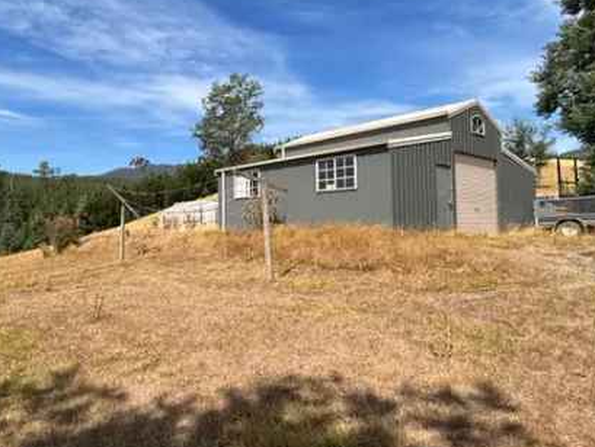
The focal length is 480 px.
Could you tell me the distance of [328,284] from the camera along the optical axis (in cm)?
760

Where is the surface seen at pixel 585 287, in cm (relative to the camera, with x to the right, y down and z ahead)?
(388, 86, 737)

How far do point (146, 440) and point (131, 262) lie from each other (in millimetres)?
9323

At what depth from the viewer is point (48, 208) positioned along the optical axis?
130 feet

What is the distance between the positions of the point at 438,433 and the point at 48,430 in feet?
7.93

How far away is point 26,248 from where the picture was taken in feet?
107

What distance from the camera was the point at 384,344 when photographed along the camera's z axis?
4.72 metres

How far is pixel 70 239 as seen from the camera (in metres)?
17.8

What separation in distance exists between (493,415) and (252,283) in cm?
497

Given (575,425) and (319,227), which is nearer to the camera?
(575,425)

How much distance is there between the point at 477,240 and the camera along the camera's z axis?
12505 mm

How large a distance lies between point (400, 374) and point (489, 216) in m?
13.9

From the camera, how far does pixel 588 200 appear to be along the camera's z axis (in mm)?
15352

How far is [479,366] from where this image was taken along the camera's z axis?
4.20 m

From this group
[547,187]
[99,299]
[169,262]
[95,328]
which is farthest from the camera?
[547,187]

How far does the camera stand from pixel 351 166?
1480 cm

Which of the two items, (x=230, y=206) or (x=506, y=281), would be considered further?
(x=230, y=206)

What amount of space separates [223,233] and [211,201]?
12.8 metres

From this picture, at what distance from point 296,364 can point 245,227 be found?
1308 centimetres

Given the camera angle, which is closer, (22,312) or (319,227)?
(22,312)

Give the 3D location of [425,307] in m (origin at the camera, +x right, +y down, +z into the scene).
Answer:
(1.48, 1.01, 6.16)

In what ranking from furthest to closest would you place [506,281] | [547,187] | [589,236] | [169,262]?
[547,187] → [589,236] → [169,262] → [506,281]

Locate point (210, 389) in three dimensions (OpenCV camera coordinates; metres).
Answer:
(-0.68, 1.24, 3.62)
